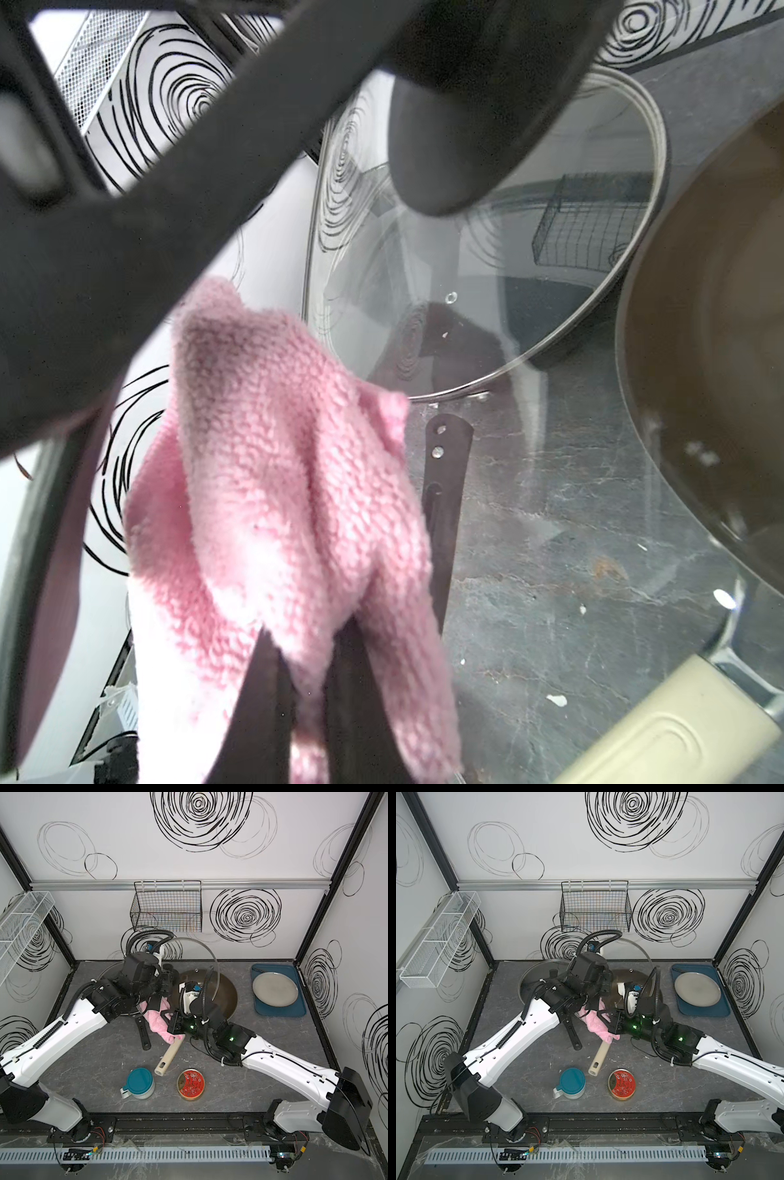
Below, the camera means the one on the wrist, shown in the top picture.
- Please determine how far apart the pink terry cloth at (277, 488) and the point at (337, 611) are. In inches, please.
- 0.9 inches
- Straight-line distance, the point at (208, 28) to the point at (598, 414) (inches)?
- 26.4 inches
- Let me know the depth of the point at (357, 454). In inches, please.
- 3.5 inches
